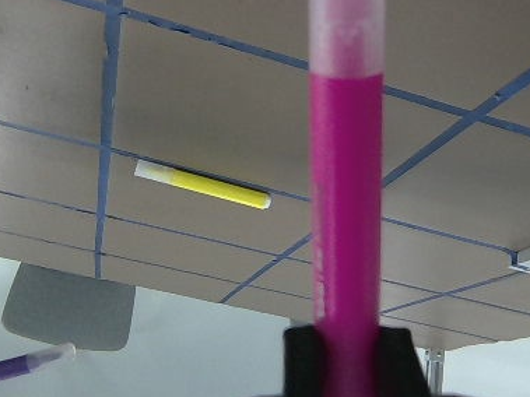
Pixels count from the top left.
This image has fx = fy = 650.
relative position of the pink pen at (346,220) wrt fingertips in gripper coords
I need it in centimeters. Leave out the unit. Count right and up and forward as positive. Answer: -0.2, 4.3, -2.2
